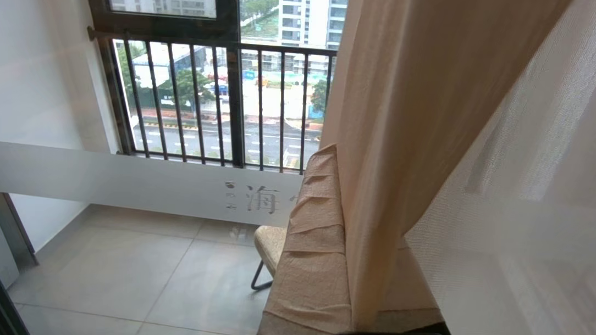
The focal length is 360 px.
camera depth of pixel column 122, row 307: 142.2 centimeters.
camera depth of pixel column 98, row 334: 134.4 centimeters.
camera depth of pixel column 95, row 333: 134.4 centimeters.
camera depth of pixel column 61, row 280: 152.6 centimeters.
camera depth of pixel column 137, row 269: 156.9 centimeters.
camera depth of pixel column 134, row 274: 154.3 centimeters.
